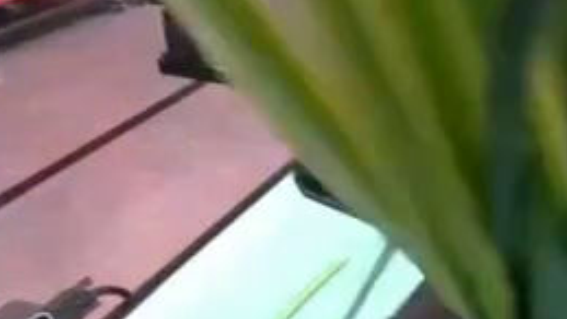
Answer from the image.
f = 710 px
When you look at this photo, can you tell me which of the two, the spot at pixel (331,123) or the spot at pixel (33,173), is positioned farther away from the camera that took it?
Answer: The spot at pixel (33,173).
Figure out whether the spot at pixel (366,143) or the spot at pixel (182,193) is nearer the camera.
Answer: The spot at pixel (366,143).
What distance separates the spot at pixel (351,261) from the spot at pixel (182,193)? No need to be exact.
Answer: 190 centimetres.
